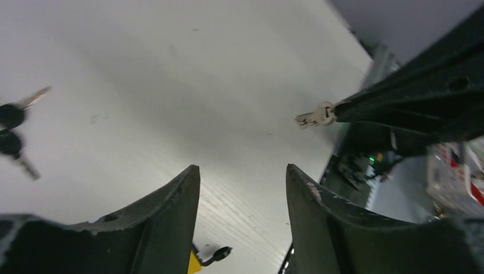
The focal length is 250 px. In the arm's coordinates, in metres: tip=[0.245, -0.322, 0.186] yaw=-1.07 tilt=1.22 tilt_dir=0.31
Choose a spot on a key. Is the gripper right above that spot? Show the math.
Key: at (11, 142)
Going straight down, the gripper lands at: (177, 190)
Offset right in the image ≈ -0.161 m
Offset up in the image ≈ 0.038 m
Image right, in the arm's axes = (cos(yaw), sin(yaw)) = (cos(-1.07), sin(-1.07)) = (0.480, -0.877)
Image up, in the arm's axes = (-sin(yaw), cos(yaw)) = (0.877, 0.480)
Move = offset right · image right + offset up · image up = -0.161 · (0.480, -0.877) + 0.038 · (0.877, 0.480) = (-0.044, 0.159) m
New position = tip + move = (0.245, -0.322) + (-0.044, 0.159) = (0.201, -0.163) m
Distance to move = √((-0.044)² + 0.159²) = 0.165 m
Lined up (within 0.02 m)? 0.165 ≥ 0.02, so no
